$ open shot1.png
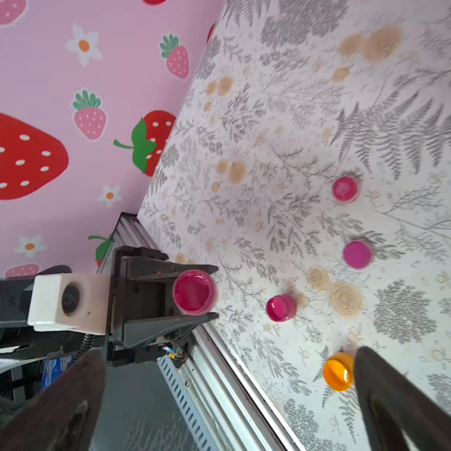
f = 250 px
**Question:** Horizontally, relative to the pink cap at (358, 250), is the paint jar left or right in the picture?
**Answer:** left

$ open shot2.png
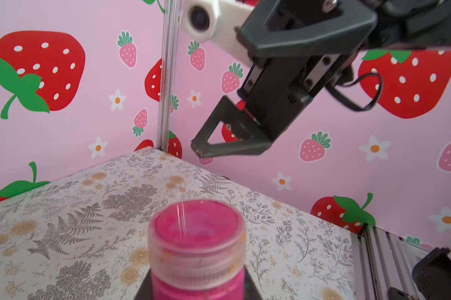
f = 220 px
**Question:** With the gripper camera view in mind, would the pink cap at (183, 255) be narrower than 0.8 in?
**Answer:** Nope

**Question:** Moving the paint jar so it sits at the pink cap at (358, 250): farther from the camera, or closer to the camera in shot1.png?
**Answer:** farther

